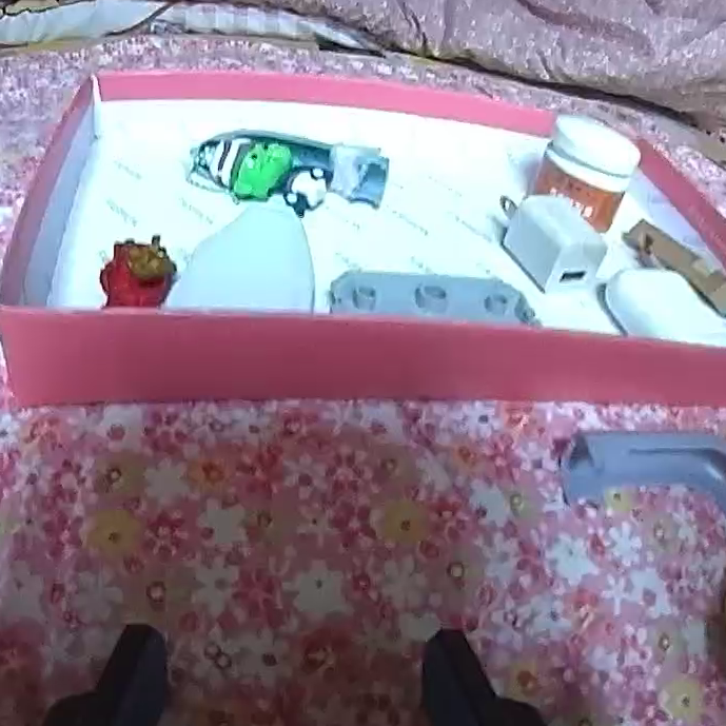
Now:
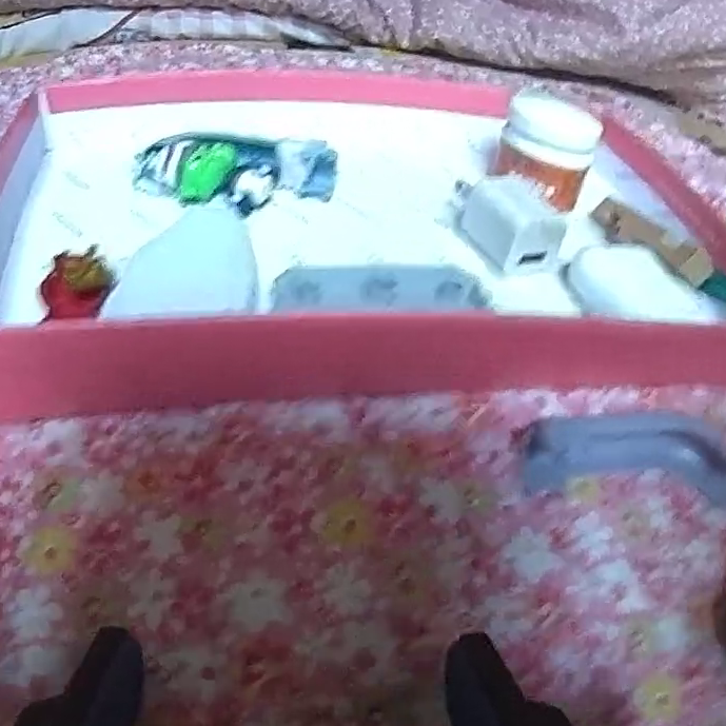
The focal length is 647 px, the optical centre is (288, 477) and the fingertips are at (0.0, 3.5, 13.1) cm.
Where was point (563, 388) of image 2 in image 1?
[599, 403]
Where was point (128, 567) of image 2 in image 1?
[192, 554]
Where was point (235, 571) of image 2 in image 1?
[298, 561]
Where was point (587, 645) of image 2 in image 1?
[620, 646]
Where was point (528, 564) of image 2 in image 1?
[568, 567]
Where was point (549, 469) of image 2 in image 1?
[589, 479]
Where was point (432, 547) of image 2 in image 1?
[481, 547]
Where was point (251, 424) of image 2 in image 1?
[310, 420]
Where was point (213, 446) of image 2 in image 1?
[274, 439]
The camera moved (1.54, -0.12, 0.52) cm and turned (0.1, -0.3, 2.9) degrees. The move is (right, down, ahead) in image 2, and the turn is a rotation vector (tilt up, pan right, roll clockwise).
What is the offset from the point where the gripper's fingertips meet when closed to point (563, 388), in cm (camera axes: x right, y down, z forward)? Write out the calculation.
In image 1: (599, 403)
Lens distortion: too large to triangulate
Depth: about 18.2 cm
Right of the camera: about 8.3 cm
Down from the camera: about -2.7 cm
From the fingertips = (right, down, depth) - fingertips = (8.3, -2.7, 18.2) - (0.0, 3.5, 13.1) = (8.3, -6.2, 5.1) cm
Would the fingertips close on that exact spot? no
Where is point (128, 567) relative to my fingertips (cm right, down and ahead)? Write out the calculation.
In image 1: (192, 554)
Lens distortion: small
Corrected for the turn = (192, 554) rotated by (-0.1, 0.3, -2.9) degrees = (199, 560)
Disparity in x = 199 - 128 = 71 px
Pixels from centre = 199 - 288 = -89 px
Depth = (focal length * move right - pixels from centre * move ahead) / disparity = (647 * 1.54 - (-89) * 0.52) / 71 = (996.38 - (-46.28)) / 71 = 1042.66 / 71 = 14.7 cm
Right of the camera = (x - centre x) * depth / focal length = (128 - 288) * 14.7 / 647 = -3.6 cm
Down from the camera = (y - centre y) * depth / focal length = (567 - 477) * 14.7 / 647 = 2.0 cm
From the fingertips = (right, down, depth) - fingertips = (-3.6, 2.0, 14.7) - (0.0, 3.5, 13.1) = (-3.6, -1.5, 1.6) cm
Would the fingertips close on that exact spot? no
